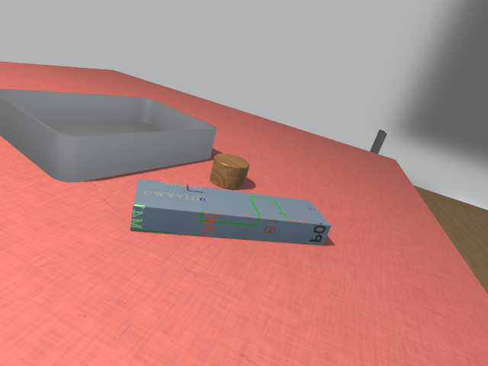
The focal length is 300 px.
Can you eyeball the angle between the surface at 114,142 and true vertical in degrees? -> 0°
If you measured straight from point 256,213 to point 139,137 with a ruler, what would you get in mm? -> 145 mm
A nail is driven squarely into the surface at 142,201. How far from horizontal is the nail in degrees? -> 89°
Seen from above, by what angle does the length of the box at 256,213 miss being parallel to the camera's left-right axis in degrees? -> 14°
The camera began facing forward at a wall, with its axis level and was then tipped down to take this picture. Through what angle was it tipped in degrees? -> 22°
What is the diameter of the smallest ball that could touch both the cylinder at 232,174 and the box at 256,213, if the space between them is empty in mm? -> 49 mm
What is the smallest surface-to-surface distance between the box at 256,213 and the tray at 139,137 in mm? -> 52 mm
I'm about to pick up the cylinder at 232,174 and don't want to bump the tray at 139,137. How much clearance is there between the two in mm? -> 41 mm
